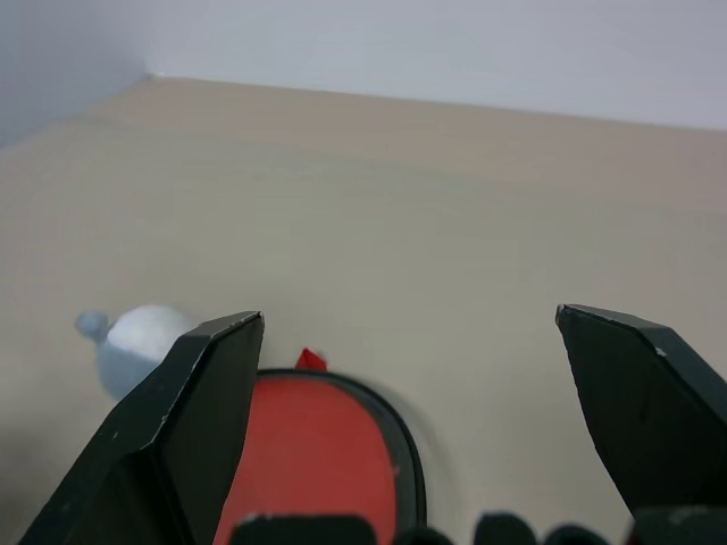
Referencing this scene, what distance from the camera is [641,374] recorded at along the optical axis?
0.074 m

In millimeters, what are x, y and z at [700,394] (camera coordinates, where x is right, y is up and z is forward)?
(49, -17, 63)

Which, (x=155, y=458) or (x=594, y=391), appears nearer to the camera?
(x=155, y=458)

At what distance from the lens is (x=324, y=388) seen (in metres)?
0.282

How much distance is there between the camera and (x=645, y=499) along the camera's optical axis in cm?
7.3

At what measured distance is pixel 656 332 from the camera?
0.248 feet

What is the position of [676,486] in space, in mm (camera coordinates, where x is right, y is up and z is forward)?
(48, -32, 66)

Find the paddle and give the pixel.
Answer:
(314, 462)

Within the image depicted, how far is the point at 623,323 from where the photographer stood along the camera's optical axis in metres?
0.080

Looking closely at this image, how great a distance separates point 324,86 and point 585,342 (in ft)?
2.465

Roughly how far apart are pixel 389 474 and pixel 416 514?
0.081 feet

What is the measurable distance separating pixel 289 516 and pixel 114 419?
28 mm

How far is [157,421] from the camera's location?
0.061 metres

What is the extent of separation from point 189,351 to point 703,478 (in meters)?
0.078

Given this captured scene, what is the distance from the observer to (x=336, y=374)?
0.291m

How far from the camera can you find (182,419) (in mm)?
63

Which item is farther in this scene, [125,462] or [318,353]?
[318,353]
